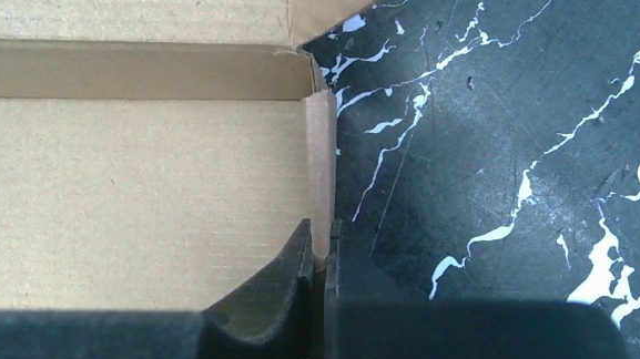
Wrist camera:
The approach-axis offset between the TCP and the paper box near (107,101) is 4 cm.
To be in line with the paper box, the fingertips should slide 7 cm left.
